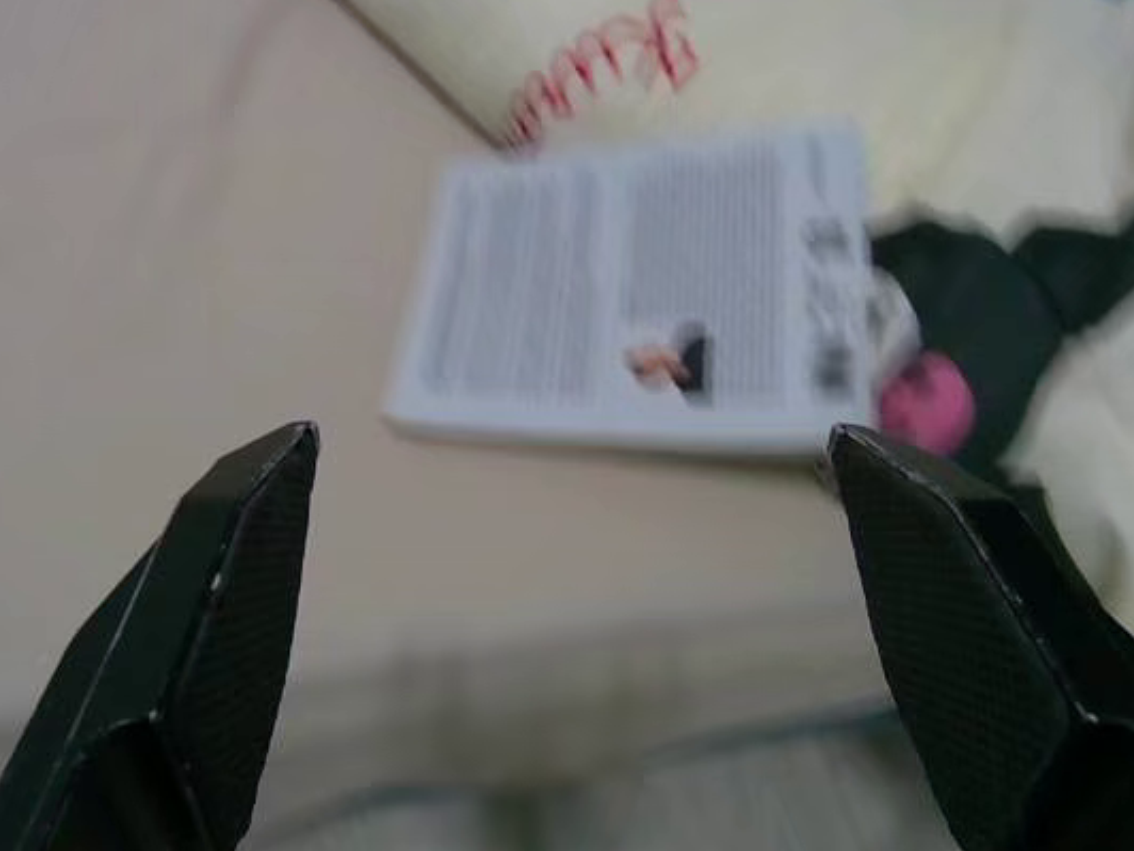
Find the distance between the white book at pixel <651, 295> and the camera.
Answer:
381 mm.
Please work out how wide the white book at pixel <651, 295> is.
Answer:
202 mm.
